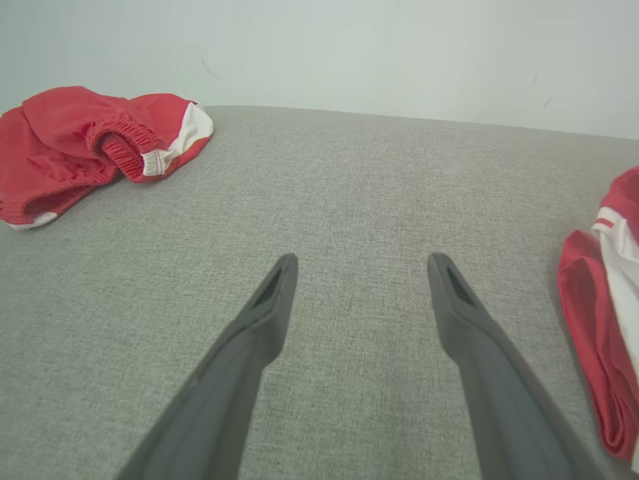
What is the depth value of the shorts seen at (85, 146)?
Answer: 29.5 centimetres.
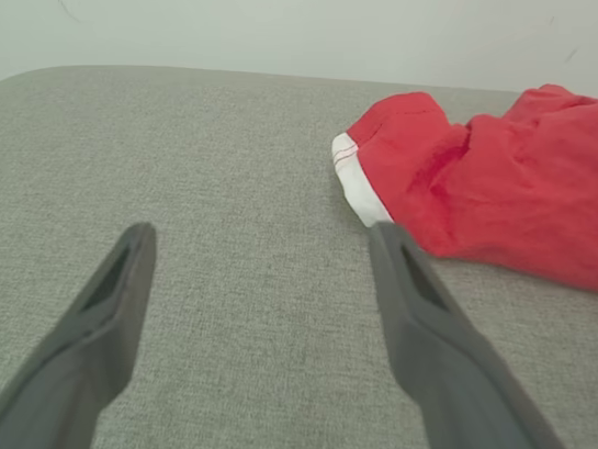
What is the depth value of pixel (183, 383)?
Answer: 21.4 centimetres.
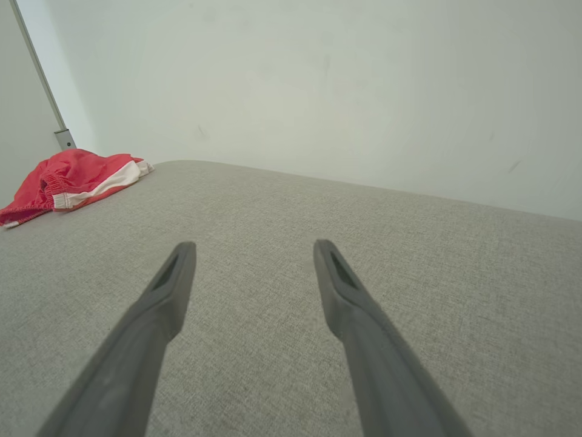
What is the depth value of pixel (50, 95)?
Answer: 85.0 centimetres.
